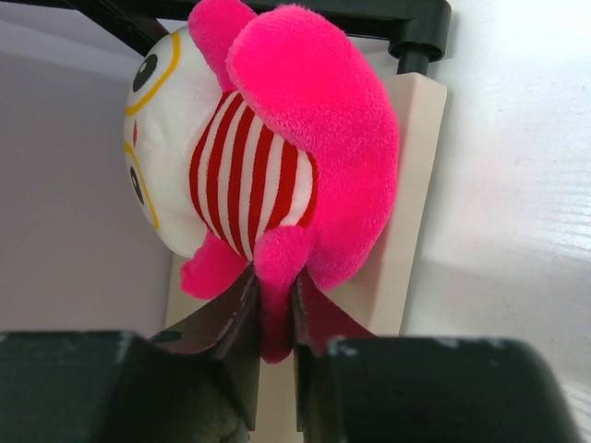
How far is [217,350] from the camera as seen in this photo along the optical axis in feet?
0.20

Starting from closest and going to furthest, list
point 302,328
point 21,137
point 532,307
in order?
point 302,328
point 532,307
point 21,137

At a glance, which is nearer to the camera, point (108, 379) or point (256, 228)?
point (108, 379)

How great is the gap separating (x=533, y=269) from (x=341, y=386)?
14.5 centimetres

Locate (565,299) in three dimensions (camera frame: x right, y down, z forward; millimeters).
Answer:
(102, 28, 135)

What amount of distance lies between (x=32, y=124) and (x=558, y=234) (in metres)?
0.34

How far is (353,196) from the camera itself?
0.420 feet

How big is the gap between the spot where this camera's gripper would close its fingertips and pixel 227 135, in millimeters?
61

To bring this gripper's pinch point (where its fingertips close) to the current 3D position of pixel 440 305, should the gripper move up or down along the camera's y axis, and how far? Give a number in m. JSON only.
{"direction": "down", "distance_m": 0.021}

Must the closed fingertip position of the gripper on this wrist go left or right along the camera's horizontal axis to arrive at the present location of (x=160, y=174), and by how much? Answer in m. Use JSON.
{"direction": "left", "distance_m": 0.064}

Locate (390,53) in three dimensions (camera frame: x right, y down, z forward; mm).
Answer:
(46, -83, 173)

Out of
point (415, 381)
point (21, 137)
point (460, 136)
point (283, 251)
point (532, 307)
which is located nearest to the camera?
point (415, 381)

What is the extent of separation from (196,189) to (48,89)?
19.1cm

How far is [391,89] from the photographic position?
0.536ft

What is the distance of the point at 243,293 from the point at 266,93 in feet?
0.20

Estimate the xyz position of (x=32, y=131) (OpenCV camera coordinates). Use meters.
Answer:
(-0.198, -0.071, 0.272)

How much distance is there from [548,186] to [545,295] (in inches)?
1.68

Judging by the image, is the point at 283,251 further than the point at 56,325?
No

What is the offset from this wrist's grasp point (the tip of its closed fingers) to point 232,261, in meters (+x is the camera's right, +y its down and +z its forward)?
(-0.026, 0.001, 0.034)

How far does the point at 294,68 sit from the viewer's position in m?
0.11

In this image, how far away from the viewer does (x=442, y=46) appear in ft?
0.54

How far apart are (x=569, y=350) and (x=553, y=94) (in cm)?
9.8

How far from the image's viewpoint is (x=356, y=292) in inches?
6.86

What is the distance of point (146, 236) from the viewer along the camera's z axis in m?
0.34

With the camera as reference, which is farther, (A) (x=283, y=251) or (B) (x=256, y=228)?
(B) (x=256, y=228)

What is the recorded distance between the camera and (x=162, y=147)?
0.18m

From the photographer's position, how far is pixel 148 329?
13.98 inches
